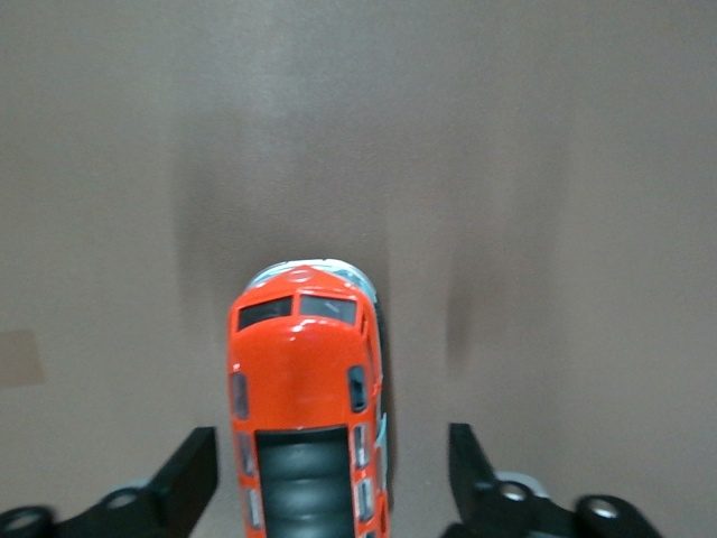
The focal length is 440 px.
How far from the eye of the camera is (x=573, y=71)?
0.528ft

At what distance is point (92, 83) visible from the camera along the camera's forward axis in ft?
0.516

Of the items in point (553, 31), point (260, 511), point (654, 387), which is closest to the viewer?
point (260, 511)

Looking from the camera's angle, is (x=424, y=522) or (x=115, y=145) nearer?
(x=115, y=145)

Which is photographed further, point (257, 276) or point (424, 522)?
point (424, 522)

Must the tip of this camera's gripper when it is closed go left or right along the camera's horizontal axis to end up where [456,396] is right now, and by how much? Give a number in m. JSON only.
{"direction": "right", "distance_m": 0.049}

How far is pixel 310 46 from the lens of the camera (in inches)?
6.20

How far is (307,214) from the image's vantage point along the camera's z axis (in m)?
0.166

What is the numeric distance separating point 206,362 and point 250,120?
0.096 meters

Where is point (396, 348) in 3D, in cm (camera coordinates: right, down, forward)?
(1.4, 3.0, 17.4)

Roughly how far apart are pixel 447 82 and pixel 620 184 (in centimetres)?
7.8

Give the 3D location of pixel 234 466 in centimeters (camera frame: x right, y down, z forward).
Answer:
(-5.3, 8.1, 18.0)

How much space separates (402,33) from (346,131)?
0.041 m

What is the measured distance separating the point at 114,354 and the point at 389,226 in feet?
0.394

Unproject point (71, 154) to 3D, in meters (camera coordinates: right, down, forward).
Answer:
(-0.109, -0.045, 0.161)

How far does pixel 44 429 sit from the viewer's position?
176 mm

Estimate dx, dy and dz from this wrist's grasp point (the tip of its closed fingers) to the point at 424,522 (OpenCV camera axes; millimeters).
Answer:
(37, 45, 21)

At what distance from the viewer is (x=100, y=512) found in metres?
0.102

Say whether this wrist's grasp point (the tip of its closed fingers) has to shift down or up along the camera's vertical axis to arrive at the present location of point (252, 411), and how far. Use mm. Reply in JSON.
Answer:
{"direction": "up", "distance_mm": 23}

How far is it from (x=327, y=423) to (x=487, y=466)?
4.7 centimetres

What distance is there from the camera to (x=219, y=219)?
0.165m

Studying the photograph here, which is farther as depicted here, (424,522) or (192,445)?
(424,522)

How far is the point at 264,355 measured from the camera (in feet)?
0.401

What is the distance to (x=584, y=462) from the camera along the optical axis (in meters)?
0.184

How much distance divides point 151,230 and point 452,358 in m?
0.128

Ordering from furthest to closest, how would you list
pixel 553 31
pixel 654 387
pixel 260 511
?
1. pixel 654 387
2. pixel 553 31
3. pixel 260 511

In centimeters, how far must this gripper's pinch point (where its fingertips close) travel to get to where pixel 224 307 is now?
6.6
